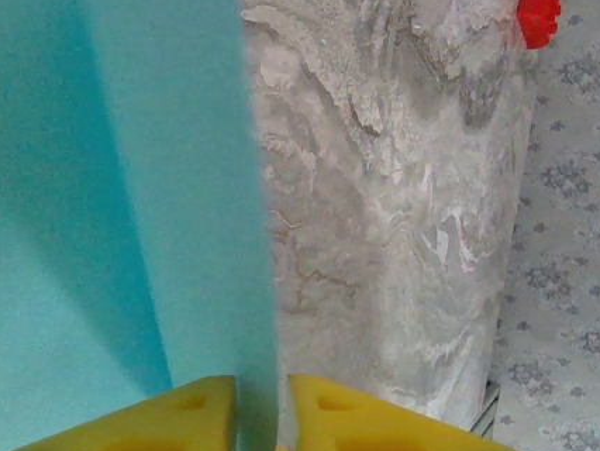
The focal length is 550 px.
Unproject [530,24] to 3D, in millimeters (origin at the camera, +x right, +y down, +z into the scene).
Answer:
(189, -166, 463)

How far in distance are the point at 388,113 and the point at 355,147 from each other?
0.118ft

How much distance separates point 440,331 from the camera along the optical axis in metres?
0.428

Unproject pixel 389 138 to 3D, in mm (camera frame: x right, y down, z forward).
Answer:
(45, -44, 286)

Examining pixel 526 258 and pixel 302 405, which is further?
pixel 526 258

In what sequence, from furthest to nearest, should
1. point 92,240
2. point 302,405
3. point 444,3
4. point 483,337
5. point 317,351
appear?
1. point 483,337
2. point 444,3
3. point 317,351
4. point 92,240
5. point 302,405

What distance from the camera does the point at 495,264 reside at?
1.776ft

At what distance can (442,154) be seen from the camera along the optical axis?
0.359 m

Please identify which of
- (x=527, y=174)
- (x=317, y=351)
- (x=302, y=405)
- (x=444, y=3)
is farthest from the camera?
(x=527, y=174)

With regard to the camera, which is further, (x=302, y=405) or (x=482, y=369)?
(x=482, y=369)

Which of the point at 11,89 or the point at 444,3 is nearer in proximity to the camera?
the point at 11,89

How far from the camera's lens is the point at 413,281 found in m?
0.355

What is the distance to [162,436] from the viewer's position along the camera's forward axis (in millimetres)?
71

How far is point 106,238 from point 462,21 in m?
0.294

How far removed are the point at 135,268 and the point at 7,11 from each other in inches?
2.58

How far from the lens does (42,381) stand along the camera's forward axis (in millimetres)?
124

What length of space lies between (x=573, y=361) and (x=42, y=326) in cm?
63.1

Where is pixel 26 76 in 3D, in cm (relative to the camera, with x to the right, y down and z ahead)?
(-5.6, -3.0, 10.6)

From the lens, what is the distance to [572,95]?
60.1 cm

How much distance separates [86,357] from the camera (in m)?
0.132

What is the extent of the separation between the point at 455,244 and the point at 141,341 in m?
0.318

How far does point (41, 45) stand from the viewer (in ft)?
0.354
